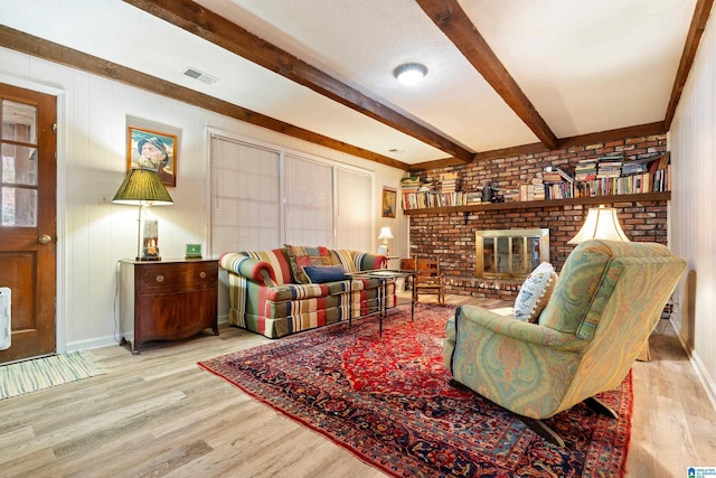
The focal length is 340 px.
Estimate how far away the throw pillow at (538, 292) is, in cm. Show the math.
Edge pixels: (548, 262), (521, 321)
True size: about 34.4 cm
Apparent size = sqrt((548 - 521)^2 + (321 - 262)^2) = 65 px
Depth = focal length * true size / apparent size = 340 * 34.4 / 65 = 179.9 cm
